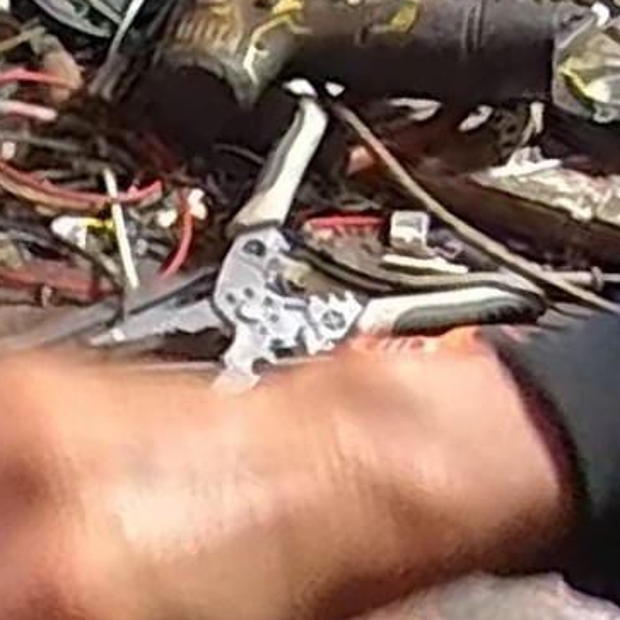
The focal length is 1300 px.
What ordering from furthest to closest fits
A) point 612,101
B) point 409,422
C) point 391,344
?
point 612,101 → point 391,344 → point 409,422

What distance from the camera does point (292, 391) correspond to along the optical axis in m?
0.29

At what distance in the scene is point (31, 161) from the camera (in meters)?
0.63

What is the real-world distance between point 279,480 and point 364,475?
1.9 cm

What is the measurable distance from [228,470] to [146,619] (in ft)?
0.13

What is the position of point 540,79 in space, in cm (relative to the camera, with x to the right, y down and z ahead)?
(11.1, -11.1, 62.9)

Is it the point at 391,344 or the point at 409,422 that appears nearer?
the point at 409,422

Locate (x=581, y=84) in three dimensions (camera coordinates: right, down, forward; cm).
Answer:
(14.0, -11.6, 67.1)

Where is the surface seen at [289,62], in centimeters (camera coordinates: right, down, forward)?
(-1.0, -12.0, 63.4)

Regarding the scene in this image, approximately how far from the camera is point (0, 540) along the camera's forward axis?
229mm

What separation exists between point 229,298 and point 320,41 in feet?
0.50

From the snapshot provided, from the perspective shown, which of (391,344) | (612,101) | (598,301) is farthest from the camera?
(612,101)

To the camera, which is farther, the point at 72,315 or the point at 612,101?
the point at 612,101

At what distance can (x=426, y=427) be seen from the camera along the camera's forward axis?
0.958ft

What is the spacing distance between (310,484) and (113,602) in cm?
5.6

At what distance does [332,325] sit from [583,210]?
0.15 m

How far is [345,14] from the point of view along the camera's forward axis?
2.073 ft

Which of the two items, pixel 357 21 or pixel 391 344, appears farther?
pixel 357 21

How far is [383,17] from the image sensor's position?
2.023 ft

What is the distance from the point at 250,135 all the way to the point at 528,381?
1.356 feet

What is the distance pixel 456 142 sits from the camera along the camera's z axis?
642 mm

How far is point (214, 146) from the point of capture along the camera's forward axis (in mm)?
666

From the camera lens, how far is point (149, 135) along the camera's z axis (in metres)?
0.66
